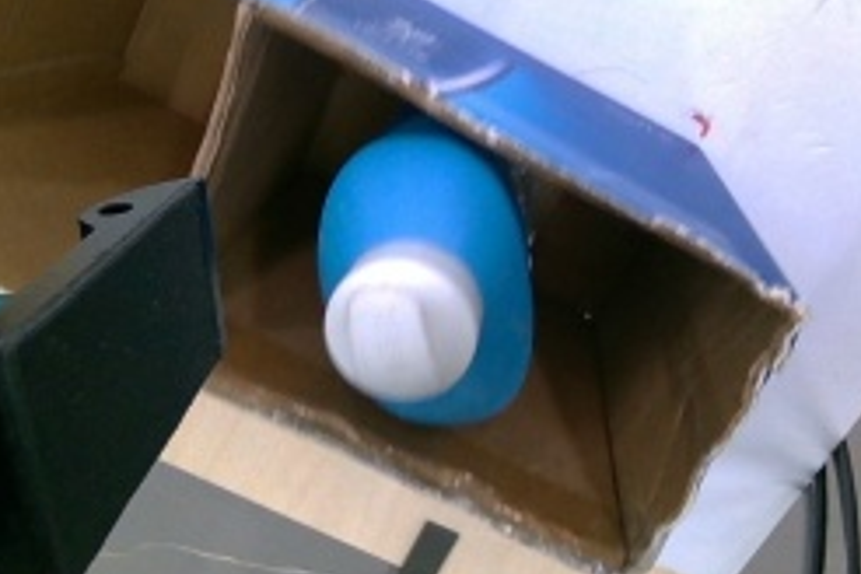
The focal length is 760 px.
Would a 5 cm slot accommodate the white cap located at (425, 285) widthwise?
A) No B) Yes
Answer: B
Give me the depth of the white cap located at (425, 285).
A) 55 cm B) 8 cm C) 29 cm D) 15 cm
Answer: D
